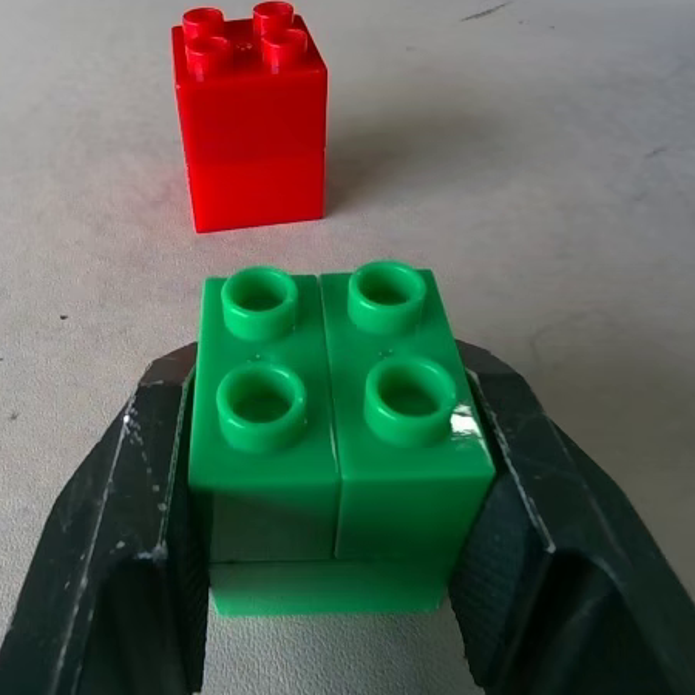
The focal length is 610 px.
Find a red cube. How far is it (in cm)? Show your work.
Pixel: (254, 113)
Opposite edges: (243, 19), (268, 223)
Span in the image = √((268 - 243)² + (223 - 19)²) = 206 px
True span ≈ 5.3 cm
Distance = focal length × true span / span in the image = 610 × 5.3 / 206 = 15.7 cm
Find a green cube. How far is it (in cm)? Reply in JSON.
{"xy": [339, 425], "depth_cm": 6.9}
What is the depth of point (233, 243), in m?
0.166
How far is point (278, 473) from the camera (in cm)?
6.5
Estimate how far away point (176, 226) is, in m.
0.172
